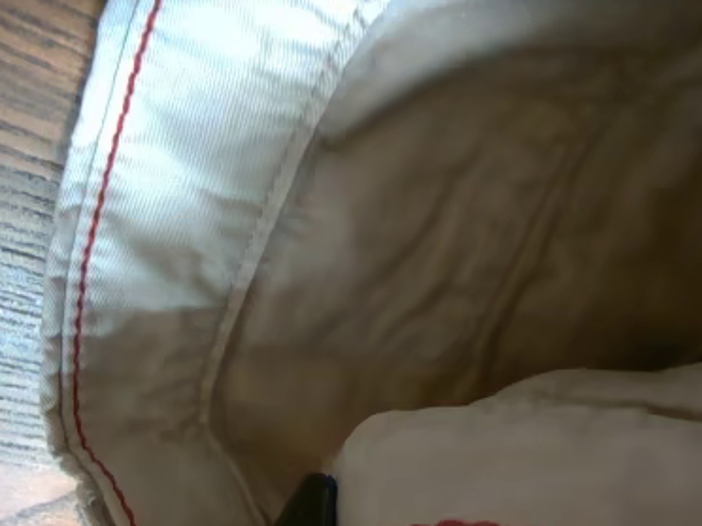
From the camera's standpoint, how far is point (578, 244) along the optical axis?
0.469ft

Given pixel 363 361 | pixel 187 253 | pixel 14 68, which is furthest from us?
pixel 363 361

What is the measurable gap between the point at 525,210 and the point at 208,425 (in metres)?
0.089

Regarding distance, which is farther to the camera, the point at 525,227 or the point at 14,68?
the point at 525,227

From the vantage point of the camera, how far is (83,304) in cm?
12.3

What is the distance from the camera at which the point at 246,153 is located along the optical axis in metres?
0.117

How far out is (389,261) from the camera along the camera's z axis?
0.135 metres

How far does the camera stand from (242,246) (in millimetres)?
127

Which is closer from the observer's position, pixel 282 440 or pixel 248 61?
pixel 248 61

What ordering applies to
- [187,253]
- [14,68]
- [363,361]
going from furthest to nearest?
[363,361] → [187,253] → [14,68]

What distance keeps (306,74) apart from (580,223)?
7.1cm

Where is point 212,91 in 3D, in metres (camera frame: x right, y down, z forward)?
(-0.024, -0.030, 0.109)

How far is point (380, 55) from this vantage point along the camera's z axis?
0.112 meters

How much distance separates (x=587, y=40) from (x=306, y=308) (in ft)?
0.257

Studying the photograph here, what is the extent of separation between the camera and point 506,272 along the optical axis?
143 millimetres

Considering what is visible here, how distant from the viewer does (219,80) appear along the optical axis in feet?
0.354

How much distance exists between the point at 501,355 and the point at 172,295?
7.9 cm

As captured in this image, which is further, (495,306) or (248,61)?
(495,306)

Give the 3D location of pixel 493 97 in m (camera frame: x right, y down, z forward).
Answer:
(0.028, -0.032, 0.120)

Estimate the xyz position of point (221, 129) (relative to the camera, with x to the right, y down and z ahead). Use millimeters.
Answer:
(-24, -24, 113)

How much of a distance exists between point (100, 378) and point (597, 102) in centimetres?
12.0

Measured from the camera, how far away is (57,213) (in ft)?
0.368

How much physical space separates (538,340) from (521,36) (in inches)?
2.84
